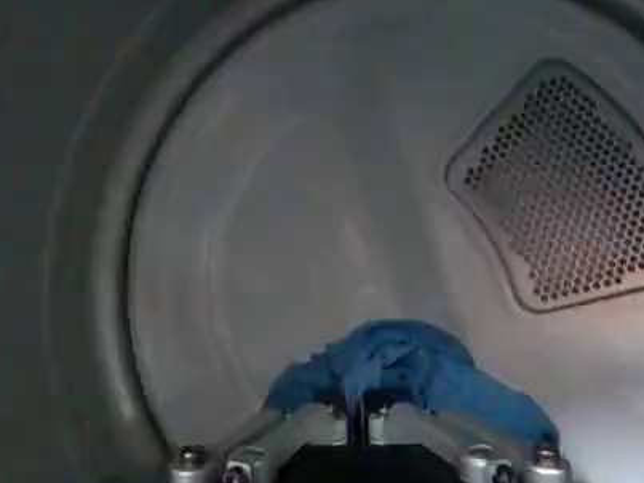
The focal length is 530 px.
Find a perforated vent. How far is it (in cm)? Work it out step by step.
Location: (560, 179)
Opposite edges: (509, 100), (626, 291)
Size in pixels = sqrt((626 - 509)^2 + (291 - 100)^2) = 224 px
Actual size ≈ 20.6 cm
Distance = focal length * actual size / size in pixels = 530 * 20.6 / 224 = 48.7 cm
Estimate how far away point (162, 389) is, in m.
0.54
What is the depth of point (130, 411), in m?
0.52
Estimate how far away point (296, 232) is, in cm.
53.7
